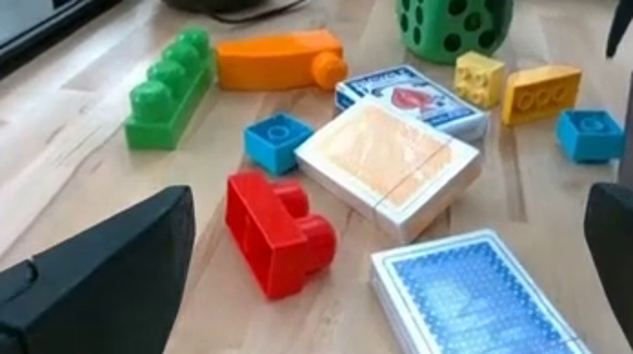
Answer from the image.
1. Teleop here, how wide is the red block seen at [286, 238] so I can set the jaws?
roughly 0.041m
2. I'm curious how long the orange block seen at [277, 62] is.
roughly 0.098m
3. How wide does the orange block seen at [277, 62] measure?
roughly 0.045m
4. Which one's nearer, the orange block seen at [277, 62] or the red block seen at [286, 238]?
the red block
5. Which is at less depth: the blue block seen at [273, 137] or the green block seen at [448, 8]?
the blue block
